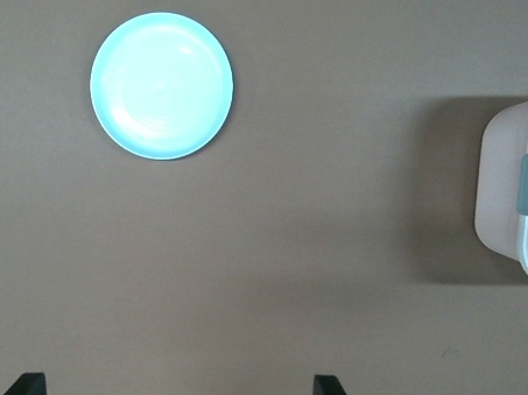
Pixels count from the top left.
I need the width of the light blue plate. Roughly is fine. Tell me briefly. Approximately 7 in.
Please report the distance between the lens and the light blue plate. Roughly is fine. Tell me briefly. The light blue plate sits about 23 in away.
